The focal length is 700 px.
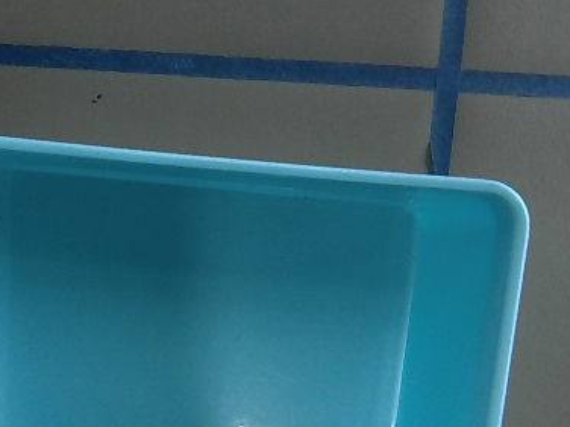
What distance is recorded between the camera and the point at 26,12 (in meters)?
0.33

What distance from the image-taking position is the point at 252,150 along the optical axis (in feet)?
1.09

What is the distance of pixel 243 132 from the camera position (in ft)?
1.09

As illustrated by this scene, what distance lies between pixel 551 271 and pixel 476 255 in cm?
8.9

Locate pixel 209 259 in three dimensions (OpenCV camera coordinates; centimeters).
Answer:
(-3.6, 2.2, 33.0)

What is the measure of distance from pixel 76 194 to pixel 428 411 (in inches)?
7.42

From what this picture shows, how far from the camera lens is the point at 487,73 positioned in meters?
0.34

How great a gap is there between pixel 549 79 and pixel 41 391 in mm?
280

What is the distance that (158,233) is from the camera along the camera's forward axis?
32.9 cm

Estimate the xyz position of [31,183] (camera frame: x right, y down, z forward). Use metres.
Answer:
(-0.120, -0.014, 0.325)

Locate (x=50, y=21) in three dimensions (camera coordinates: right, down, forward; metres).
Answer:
(-0.110, -0.090, 0.328)

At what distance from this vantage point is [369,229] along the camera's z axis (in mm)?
333

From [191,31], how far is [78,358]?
0.17 metres

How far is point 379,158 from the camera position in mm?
335

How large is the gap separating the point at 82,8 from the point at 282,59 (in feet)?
0.32

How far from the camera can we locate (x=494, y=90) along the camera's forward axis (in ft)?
1.10

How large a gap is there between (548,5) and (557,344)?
6.16 inches

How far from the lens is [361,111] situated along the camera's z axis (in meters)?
0.33
